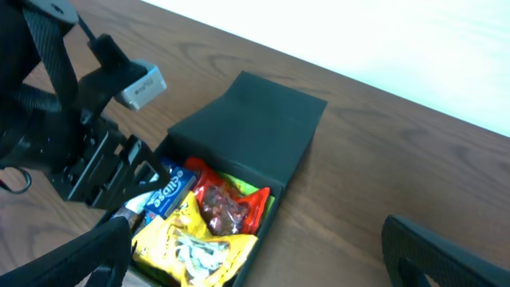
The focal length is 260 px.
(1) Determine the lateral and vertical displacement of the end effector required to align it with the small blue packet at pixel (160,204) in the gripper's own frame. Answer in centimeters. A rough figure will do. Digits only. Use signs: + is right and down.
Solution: -13, 15
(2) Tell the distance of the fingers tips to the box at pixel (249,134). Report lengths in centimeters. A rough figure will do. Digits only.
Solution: 36
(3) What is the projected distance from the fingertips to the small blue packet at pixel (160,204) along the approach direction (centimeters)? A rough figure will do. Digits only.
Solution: 21
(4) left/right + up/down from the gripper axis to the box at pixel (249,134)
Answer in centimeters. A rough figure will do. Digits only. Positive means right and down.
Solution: -1, 10
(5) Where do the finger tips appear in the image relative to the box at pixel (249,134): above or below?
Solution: below
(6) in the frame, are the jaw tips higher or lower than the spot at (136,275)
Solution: higher
